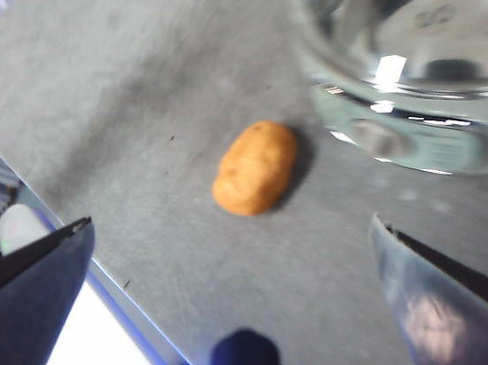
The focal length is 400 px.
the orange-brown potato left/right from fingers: 0.014 m right
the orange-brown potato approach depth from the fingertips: 0.196 m
